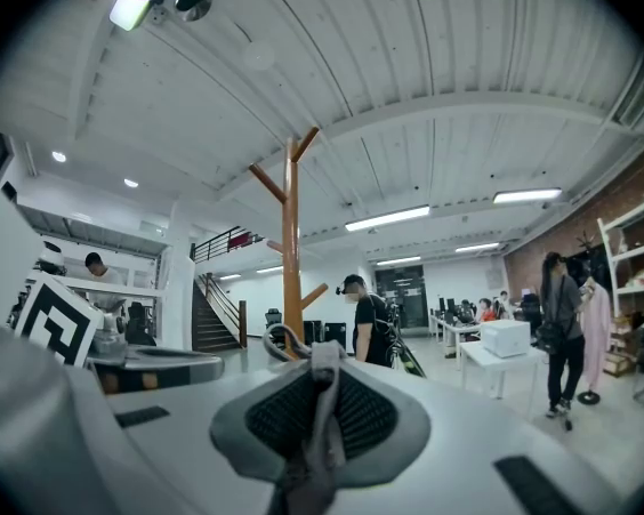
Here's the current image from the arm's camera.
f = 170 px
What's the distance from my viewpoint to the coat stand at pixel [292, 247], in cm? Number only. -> 31.2
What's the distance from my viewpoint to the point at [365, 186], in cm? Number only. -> 231.3
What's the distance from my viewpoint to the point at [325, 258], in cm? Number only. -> 486.3
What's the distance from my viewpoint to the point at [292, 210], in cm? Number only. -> 33.5
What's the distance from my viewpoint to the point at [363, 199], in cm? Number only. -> 260.6
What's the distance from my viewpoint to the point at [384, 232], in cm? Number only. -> 375.9
